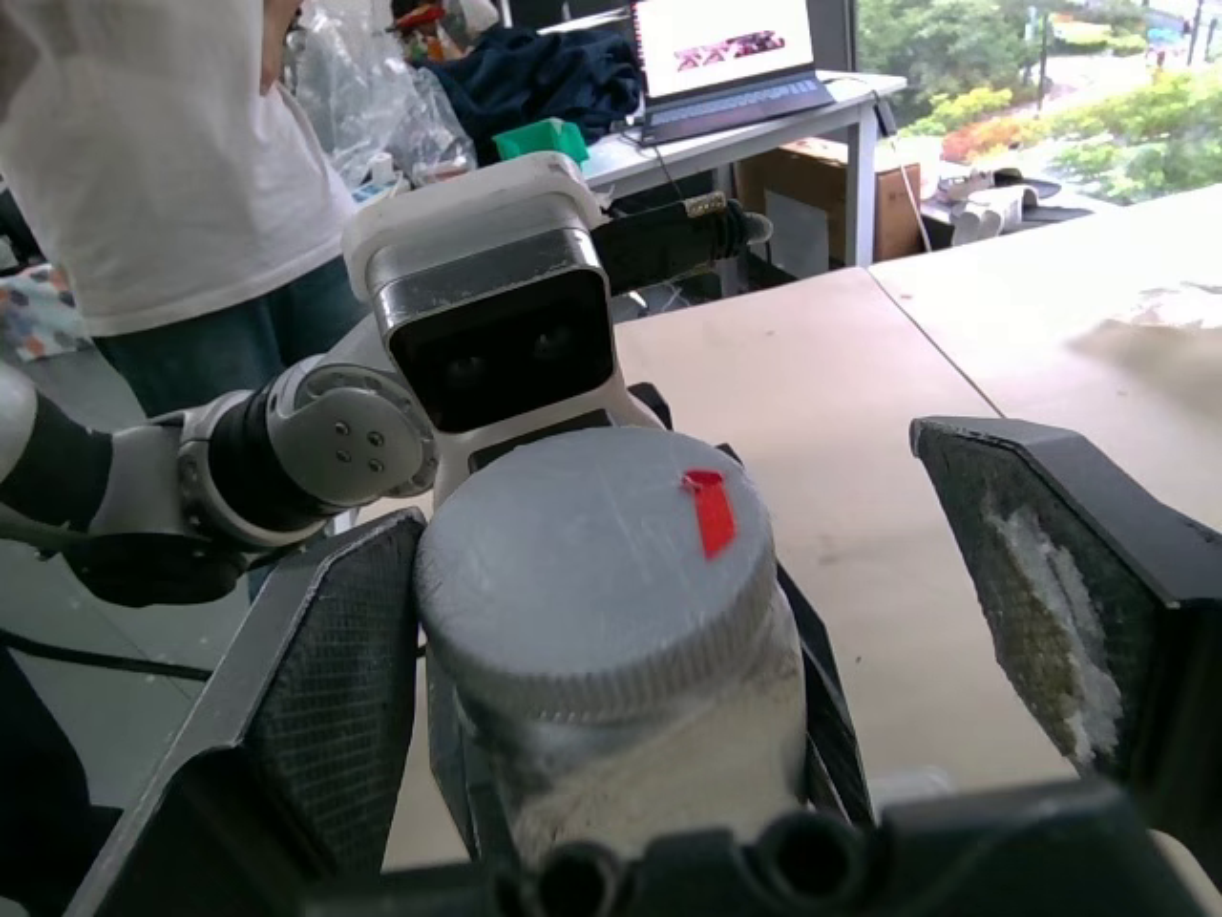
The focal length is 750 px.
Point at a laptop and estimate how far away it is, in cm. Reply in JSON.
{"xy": [728, 65], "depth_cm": 134.2}
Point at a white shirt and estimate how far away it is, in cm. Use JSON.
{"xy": [180, 191], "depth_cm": 91.7}
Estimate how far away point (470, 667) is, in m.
0.08
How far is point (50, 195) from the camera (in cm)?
89.6
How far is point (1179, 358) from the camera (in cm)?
42.0
